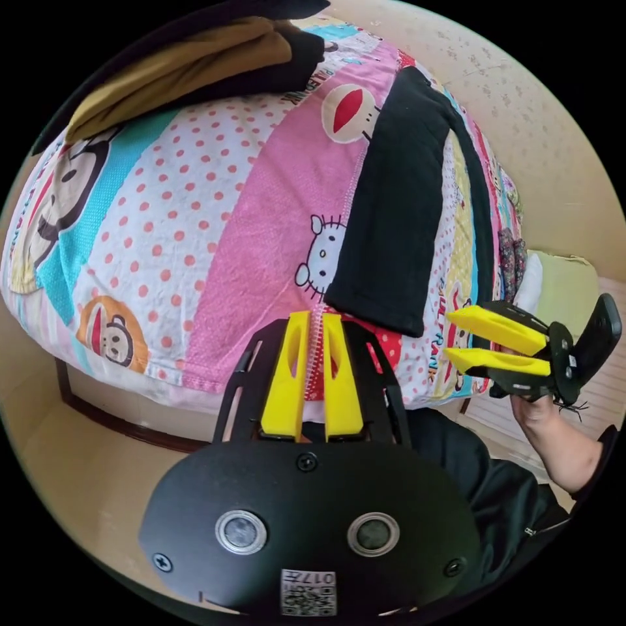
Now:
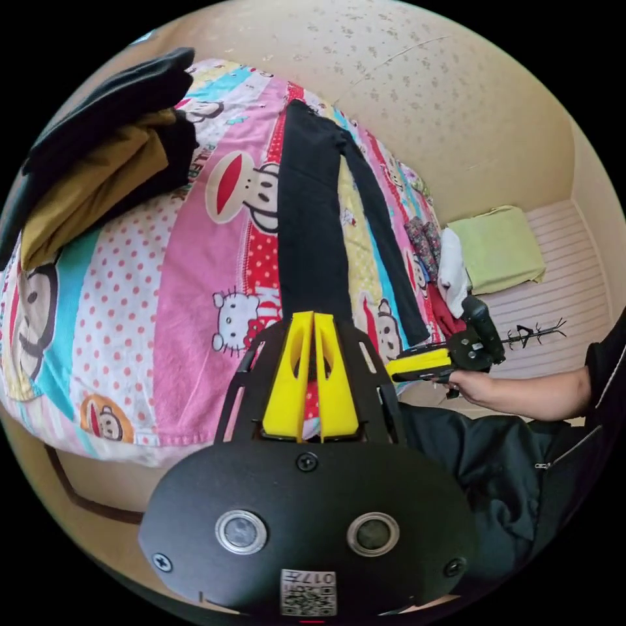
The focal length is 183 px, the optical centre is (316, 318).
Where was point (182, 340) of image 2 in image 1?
[257, 256]
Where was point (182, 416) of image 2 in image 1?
[227, 356]
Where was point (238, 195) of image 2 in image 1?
[358, 123]
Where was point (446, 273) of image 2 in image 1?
[524, 299]
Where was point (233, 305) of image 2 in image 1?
[332, 237]
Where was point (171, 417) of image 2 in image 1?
[211, 354]
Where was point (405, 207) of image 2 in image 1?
[500, 213]
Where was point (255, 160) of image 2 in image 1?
[376, 99]
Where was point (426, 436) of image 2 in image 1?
[453, 458]
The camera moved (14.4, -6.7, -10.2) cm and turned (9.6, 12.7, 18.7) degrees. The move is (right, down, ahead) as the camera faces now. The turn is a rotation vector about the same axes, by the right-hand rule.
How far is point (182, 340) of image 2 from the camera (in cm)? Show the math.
In image 1: (257, 256)
Lens distortion: too large to triangulate
Depth by eye ~ 39.1 cm
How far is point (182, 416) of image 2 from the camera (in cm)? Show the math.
In image 1: (227, 356)
Lens distortion: too large to triangulate
Depth by eye ~ 34.1 cm
